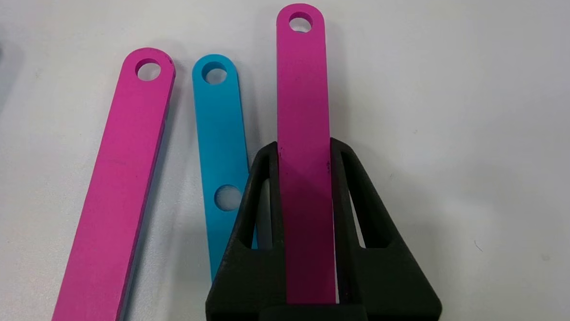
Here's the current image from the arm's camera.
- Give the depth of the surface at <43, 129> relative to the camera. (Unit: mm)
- 114 mm.
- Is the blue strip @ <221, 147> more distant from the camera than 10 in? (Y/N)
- N.
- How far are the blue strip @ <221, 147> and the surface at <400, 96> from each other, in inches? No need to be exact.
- 3 in.
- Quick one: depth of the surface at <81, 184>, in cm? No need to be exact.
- 11 cm.
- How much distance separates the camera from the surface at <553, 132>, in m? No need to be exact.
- 0.14 m.
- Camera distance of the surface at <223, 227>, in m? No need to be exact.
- 0.11 m.
